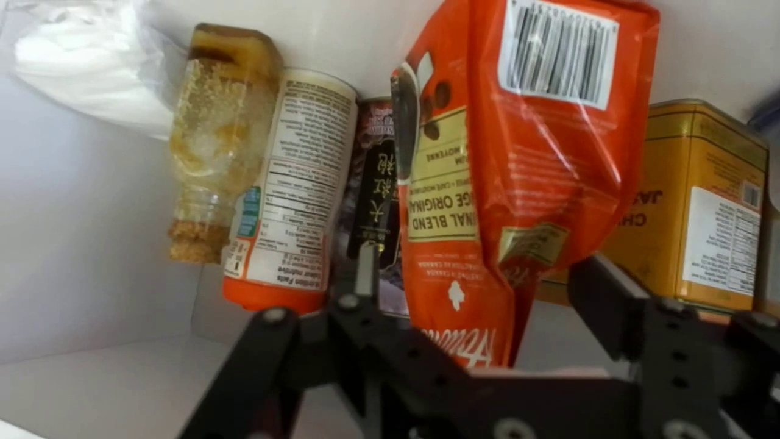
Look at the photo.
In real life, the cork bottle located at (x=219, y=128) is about 0.12 m long.
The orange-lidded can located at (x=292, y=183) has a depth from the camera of 0.26 m.
